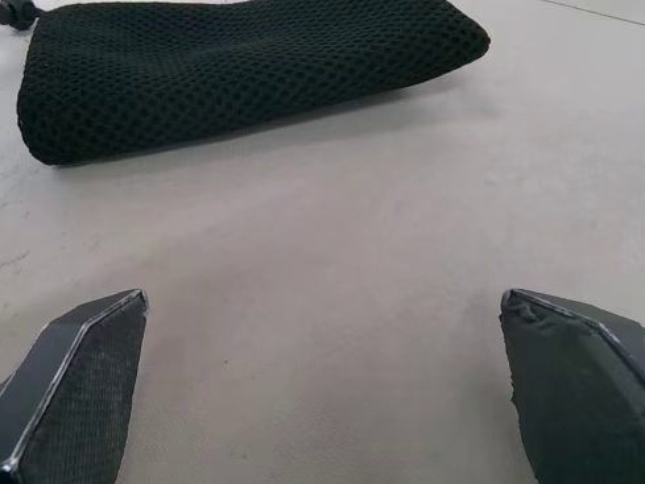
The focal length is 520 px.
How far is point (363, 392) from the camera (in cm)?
10.0
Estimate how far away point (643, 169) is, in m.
0.148
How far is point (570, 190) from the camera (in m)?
0.142
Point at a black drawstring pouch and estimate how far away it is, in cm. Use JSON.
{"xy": [124, 78], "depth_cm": 16.1}
